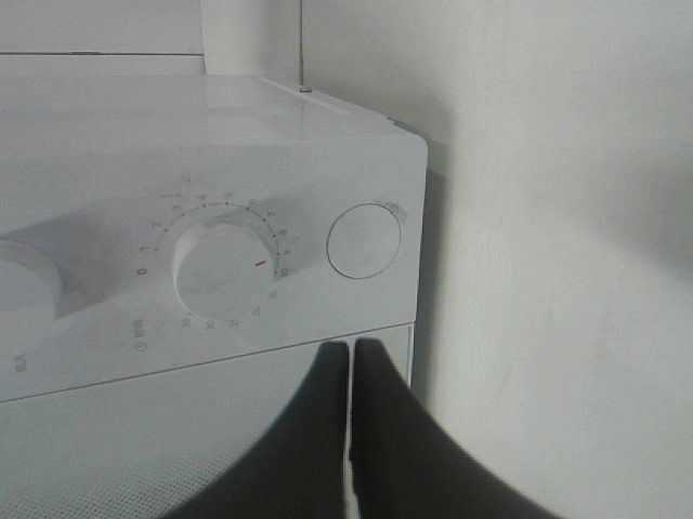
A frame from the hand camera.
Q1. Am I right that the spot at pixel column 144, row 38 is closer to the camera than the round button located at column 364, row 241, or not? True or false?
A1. False

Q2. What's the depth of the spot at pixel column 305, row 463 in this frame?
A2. 71 mm

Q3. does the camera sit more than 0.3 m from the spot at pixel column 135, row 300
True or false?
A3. False

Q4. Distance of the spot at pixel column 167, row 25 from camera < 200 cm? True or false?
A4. True

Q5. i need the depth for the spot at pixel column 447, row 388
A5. 268 mm

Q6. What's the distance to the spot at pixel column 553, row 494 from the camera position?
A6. 199 mm

